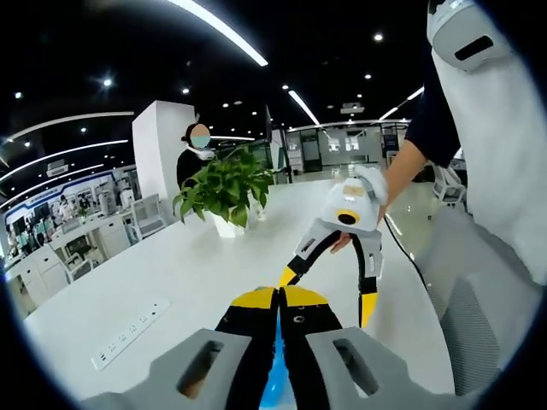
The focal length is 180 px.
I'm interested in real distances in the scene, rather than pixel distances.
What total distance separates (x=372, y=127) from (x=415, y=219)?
4031mm

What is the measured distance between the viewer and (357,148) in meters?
5.28

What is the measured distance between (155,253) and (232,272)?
424 mm

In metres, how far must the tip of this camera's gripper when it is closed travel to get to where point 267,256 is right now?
0.43

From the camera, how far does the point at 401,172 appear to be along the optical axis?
0.28 meters

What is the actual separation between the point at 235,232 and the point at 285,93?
14.257 feet

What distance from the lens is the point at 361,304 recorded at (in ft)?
0.60

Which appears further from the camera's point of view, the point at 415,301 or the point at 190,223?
the point at 190,223

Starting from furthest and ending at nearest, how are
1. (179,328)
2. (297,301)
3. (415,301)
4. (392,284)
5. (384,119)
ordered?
(384,119)
(392,284)
(179,328)
(415,301)
(297,301)

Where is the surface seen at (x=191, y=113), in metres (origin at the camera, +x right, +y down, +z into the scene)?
(-1.816, -1.970, 3.185)

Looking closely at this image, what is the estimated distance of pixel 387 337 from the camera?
189 millimetres

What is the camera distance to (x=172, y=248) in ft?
2.18

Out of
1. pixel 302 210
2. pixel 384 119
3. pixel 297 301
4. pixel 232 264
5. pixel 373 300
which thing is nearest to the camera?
pixel 297 301

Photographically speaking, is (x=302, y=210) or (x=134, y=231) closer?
(x=302, y=210)

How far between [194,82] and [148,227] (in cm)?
268.9

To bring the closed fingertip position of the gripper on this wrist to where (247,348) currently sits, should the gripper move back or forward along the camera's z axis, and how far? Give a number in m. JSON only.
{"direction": "back", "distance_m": 0.068}

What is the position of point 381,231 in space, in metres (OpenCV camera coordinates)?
(0.359, 0.088, 0.542)

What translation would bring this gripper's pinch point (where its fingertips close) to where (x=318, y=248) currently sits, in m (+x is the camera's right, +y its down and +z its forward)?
(0.055, 0.002, 0.129)

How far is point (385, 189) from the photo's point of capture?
18.9cm

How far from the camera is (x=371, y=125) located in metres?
4.98

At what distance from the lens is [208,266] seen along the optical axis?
19.77 inches

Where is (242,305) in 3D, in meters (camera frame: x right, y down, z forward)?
(-0.018, 0.051, 0.081)

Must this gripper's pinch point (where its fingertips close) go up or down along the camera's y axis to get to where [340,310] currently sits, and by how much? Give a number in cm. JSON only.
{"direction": "down", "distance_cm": 13.9}

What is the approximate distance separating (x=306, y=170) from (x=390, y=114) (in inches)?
143.40

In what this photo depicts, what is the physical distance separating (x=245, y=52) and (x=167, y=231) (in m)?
2.39

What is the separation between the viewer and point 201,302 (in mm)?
347

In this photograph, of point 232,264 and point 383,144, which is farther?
point 383,144
